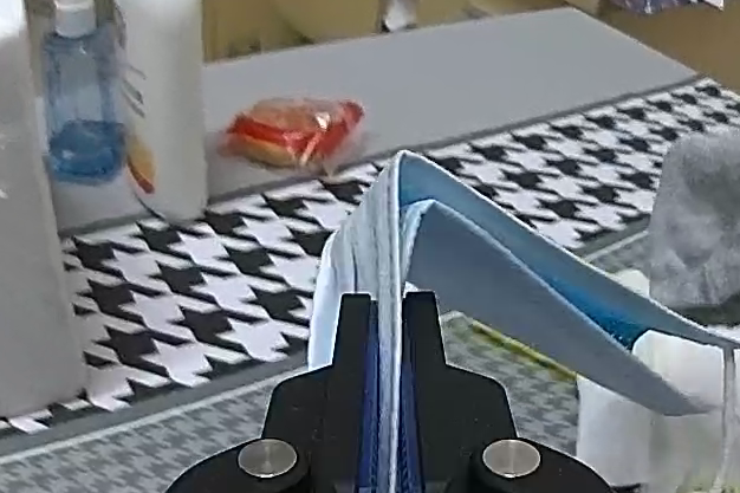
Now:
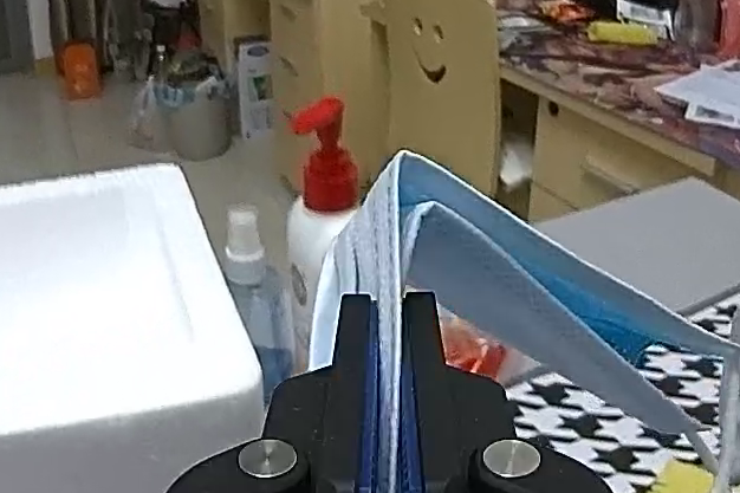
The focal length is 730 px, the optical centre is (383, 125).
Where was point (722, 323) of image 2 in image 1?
[589, 128]
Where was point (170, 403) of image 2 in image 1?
out of view
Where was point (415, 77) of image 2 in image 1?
out of view
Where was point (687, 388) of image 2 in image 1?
[545, 181]
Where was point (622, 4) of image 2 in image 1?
out of view
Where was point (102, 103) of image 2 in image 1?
out of view
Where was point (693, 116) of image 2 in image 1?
out of view
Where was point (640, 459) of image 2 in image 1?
hidden
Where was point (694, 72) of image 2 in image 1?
out of view
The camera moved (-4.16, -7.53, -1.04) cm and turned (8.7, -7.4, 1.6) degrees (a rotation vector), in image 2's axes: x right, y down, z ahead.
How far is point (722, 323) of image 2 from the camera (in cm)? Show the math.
Same point in image 1: (589, 128)
Lens distortion: too large to triangulate
Depth: about 49.1 cm
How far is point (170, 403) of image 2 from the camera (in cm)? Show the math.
Same point in image 1: out of view, so can't triangulate
Depth: about 20.2 cm
